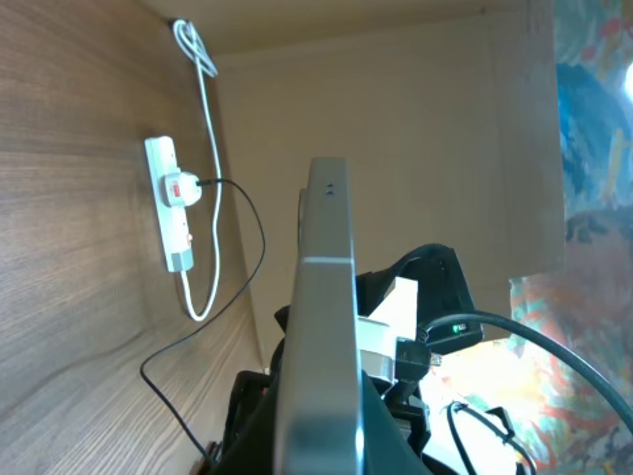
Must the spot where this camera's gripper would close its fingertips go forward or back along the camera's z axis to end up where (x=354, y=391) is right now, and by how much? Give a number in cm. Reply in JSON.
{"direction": "back", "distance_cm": 3.2}

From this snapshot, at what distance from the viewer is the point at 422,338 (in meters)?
0.255

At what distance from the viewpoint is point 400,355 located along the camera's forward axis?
0.539 feet

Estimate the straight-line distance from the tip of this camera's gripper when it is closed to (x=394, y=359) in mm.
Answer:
73

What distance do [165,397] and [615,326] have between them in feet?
9.667

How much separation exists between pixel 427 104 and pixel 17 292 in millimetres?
877

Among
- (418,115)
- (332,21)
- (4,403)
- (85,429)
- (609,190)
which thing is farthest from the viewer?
(609,190)

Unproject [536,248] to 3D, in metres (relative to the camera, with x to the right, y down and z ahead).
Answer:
(0.539, 0.028, 1.033)

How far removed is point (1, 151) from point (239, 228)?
684 millimetres

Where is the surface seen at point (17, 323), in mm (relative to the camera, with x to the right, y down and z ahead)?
(-251, 73, 361)

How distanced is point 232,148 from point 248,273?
30.8 cm

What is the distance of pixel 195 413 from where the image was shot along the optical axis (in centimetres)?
68.4

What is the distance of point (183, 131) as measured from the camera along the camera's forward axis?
0.773m

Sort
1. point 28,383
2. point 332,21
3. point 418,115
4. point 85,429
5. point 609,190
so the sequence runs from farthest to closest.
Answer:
point 609,190 → point 418,115 → point 332,21 → point 85,429 → point 28,383

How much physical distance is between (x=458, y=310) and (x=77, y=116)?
44.9 centimetres

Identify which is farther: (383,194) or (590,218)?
(590,218)

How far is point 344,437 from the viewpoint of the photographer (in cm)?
5.9

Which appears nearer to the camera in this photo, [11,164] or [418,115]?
[11,164]

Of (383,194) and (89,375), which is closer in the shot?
(89,375)

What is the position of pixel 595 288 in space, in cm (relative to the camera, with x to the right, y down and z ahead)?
(173.5, 31.6, 259.8)

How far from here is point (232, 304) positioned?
3.068ft

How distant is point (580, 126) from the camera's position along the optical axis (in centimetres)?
244.6

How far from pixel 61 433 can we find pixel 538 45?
1101mm

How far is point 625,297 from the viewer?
8.493 feet

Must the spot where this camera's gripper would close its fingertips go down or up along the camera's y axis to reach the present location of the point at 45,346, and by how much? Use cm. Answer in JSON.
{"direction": "down", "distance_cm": 6.5}

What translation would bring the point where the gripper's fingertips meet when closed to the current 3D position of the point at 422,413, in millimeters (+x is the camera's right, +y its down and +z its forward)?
(52, 55, 118)

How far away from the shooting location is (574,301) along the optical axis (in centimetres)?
262.8
